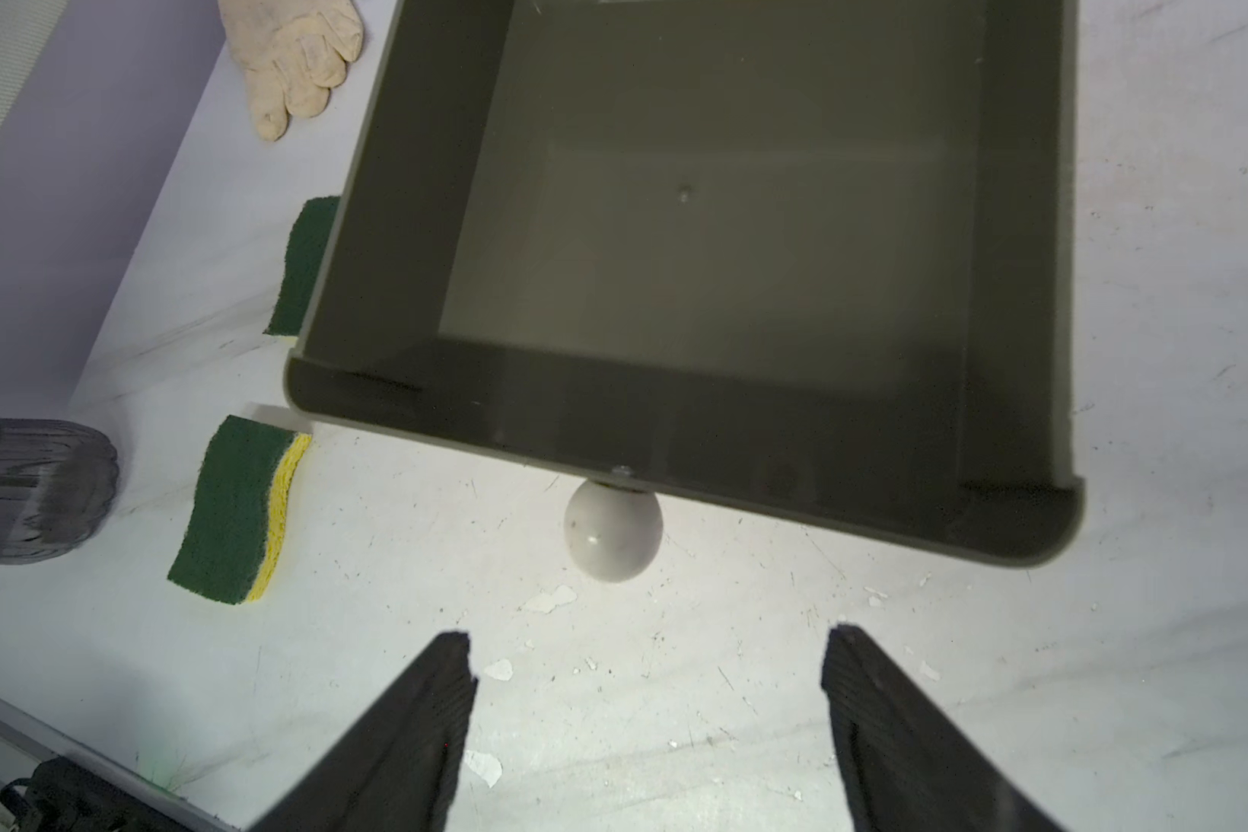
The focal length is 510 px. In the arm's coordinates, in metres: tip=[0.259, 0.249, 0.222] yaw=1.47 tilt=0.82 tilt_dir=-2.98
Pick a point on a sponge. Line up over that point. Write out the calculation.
Sponge: pixel (222, 567)
Where the gripper would land: (746, 585)
Error right in the image ≈ -0.346 m
Error up in the image ≈ 0.004 m
Image right, in the arm's axes = (cos(yaw), sin(yaw)) = (cos(1.47), sin(1.47)) = (0.101, 0.995)
Image up, in the arm's axes = (-sin(yaw), cos(yaw)) = (-0.995, 0.101)
Move = error right × image right + error up × image up = -0.346 × (0.101, 0.995) + 0.004 × (-0.995, 0.101) = (-0.039, -0.344) m
New position = tip + move = (0.259, 0.249) + (-0.039, -0.344) = (0.220, -0.095) m
Distance to move = √((-0.039)² + (-0.344)²) = 0.346 m
Lined up before moving (within 0.02 m)? 0.346 ≥ 0.02, so no
